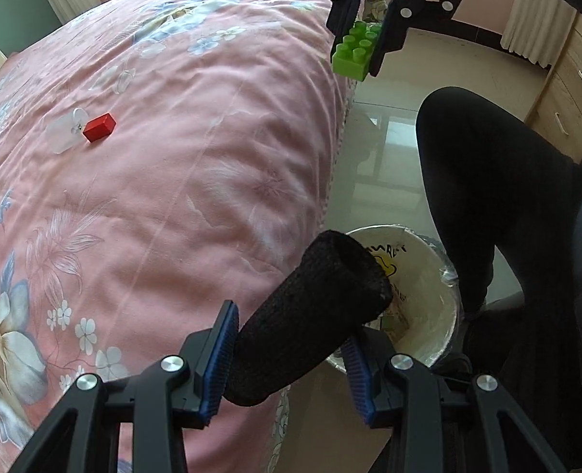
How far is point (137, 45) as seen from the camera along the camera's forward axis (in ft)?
1.23

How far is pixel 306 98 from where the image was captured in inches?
12.20

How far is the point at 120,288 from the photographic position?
0.656 feet

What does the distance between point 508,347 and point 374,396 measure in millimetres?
566

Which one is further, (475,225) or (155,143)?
(475,225)

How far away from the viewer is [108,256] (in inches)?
8.33

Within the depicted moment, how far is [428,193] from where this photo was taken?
0.50 meters

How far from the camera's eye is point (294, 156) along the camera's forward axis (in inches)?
11.55

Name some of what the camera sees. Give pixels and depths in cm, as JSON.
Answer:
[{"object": "black foam tube", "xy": [310, 320], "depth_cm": 8.8}, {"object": "white lined trash bin", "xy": [440, 272], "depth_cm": 40.8}, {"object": "green brick", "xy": [356, 50], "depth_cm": 14.7}, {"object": "pink floral bedspread", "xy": [142, 180], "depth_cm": 23.7}, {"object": "red block", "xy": [100, 127], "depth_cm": 28.6}]

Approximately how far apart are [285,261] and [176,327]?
11.5 centimetres

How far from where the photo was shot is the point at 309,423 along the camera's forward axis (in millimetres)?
629

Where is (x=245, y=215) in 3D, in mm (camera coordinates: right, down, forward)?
(-38, -18, 244)

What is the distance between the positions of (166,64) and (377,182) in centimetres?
67.9

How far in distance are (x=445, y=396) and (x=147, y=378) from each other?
0.08 meters

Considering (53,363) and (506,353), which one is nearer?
(53,363)

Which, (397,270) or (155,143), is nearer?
(155,143)

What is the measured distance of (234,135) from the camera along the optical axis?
0.835 ft

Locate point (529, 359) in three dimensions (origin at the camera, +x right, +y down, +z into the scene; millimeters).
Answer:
(291, 150, 247)
